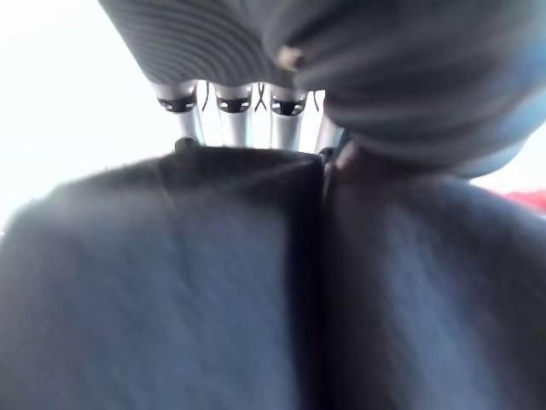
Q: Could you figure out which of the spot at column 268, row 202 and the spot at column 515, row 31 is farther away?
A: The spot at column 268, row 202
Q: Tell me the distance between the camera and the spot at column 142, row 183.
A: 6.6 cm
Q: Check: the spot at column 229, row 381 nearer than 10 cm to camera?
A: Yes
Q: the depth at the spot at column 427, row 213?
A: 6.5 cm
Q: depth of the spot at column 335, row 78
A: 5.7 cm
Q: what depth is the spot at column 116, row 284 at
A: 5.4 cm
